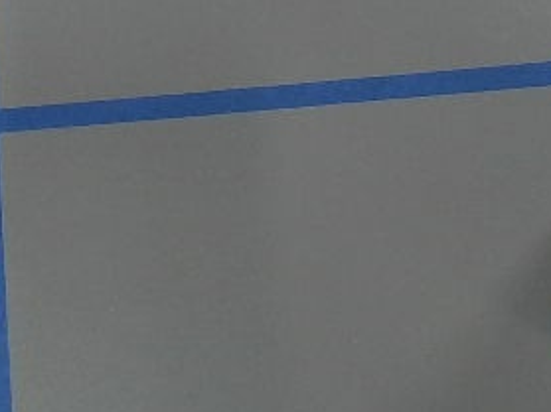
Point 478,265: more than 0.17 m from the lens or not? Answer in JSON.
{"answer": true}
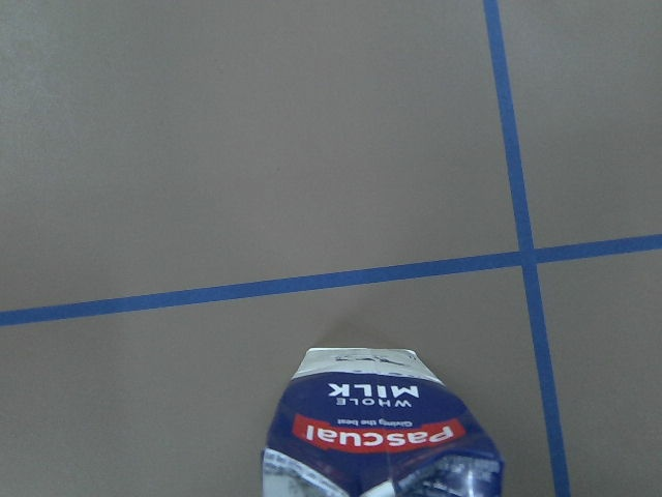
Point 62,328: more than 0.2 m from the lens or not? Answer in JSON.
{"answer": true}
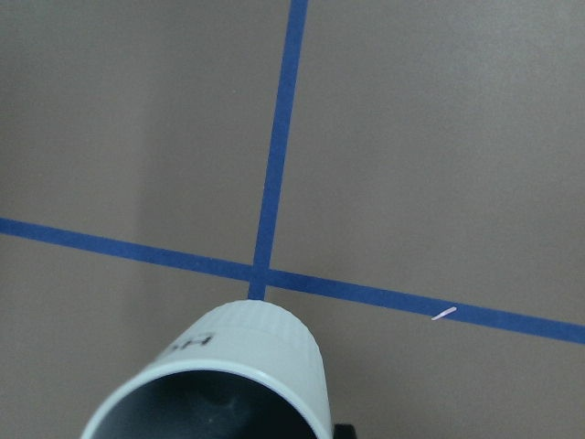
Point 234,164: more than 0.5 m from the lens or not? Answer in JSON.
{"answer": false}
